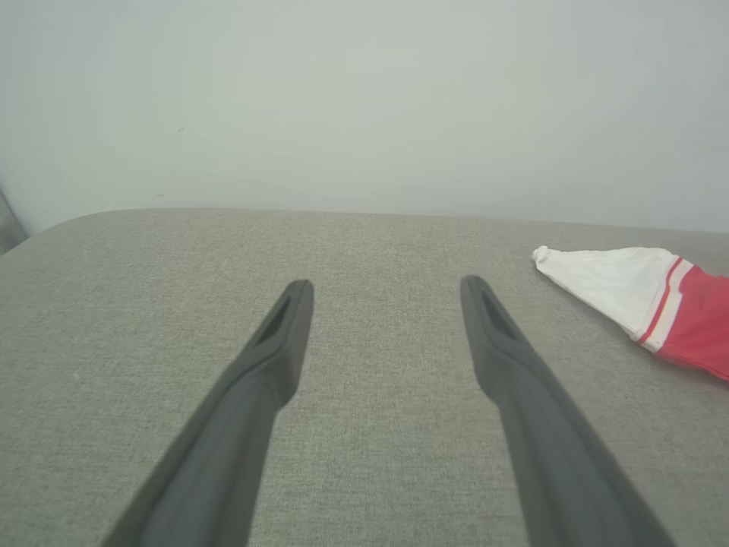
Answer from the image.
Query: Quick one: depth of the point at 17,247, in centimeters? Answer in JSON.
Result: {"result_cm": 40.9}
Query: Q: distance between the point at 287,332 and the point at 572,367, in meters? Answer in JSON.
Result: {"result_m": 0.232}
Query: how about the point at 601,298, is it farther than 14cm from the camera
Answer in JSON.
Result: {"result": true}
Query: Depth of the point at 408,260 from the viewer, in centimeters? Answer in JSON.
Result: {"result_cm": 35.5}
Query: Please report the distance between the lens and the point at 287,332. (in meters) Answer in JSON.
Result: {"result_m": 0.085}
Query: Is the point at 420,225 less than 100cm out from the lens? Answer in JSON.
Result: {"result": true}
